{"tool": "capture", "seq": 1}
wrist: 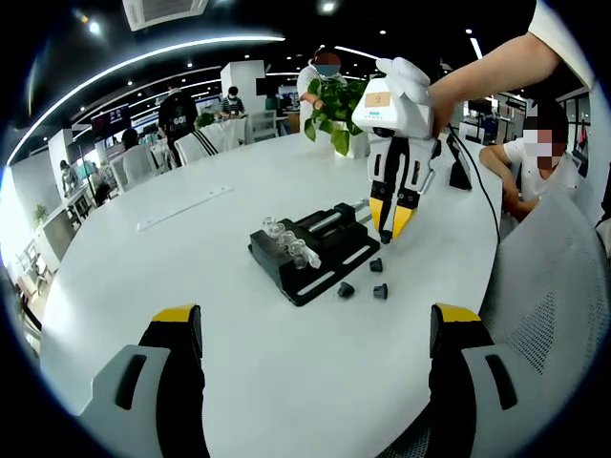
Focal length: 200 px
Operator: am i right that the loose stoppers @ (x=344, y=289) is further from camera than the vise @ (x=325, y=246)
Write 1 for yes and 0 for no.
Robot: 0
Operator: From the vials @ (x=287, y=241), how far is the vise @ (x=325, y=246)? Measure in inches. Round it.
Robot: 2
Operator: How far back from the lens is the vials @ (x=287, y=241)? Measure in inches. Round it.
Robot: 10
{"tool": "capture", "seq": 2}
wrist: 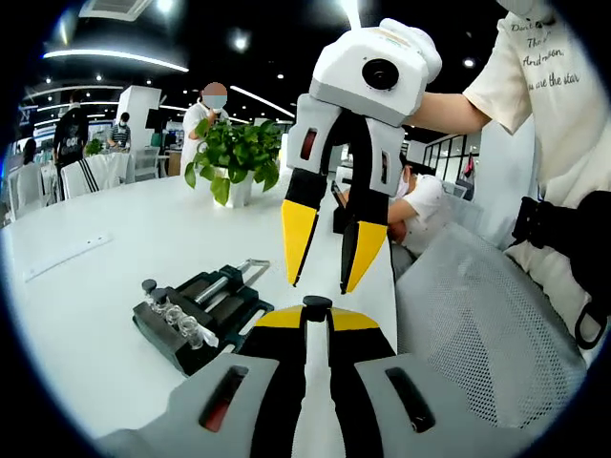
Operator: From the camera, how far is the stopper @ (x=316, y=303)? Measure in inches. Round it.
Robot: 5
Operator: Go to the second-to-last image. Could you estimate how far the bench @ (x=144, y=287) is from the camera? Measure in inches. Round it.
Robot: 9
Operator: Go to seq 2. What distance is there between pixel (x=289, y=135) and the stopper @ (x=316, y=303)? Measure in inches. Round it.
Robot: 4
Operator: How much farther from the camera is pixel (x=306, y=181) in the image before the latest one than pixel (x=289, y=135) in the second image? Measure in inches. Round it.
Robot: 16
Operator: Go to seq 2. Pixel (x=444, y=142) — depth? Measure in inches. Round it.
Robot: 165
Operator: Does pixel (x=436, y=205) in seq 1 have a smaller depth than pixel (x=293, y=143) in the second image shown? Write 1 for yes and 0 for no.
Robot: 0
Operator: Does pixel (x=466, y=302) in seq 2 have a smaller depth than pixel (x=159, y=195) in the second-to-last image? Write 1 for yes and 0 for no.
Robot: 1
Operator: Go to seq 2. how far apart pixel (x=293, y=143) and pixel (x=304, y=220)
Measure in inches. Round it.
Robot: 2
